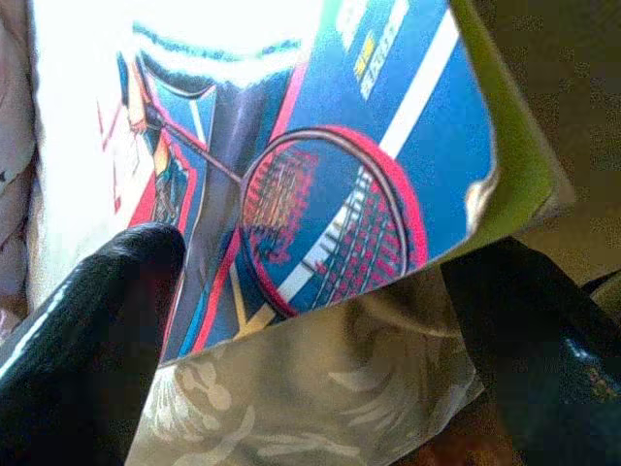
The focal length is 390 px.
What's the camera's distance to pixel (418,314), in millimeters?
103 mm.

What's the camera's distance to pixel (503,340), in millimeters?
74 mm.

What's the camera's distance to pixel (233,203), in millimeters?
104 mm.

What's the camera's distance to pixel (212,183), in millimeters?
111 mm.

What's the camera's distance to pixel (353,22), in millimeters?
67 mm.

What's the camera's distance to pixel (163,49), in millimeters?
125 mm.

